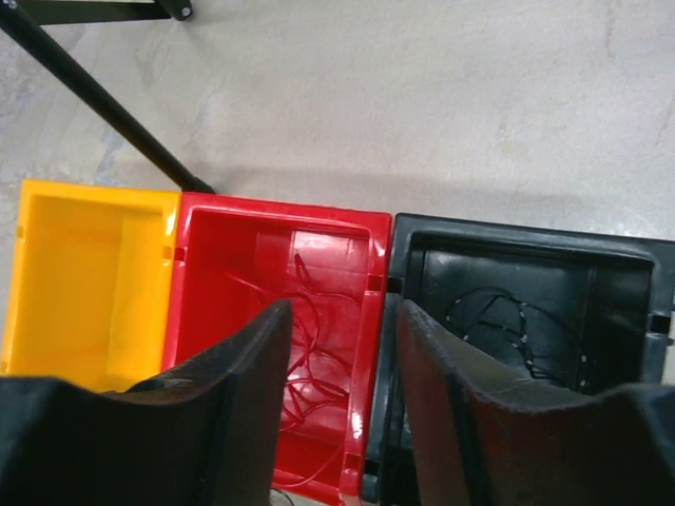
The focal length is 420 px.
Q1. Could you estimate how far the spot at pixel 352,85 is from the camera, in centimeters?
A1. about 28.8 cm

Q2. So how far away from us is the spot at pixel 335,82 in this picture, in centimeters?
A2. about 29.1 cm

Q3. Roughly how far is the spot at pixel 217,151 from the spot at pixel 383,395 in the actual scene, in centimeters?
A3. about 22.0 cm

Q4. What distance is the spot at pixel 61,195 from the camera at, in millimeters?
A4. about 254 mm

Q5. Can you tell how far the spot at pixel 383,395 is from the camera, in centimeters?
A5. about 20.0 cm

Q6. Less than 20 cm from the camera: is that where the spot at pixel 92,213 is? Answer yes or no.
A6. no

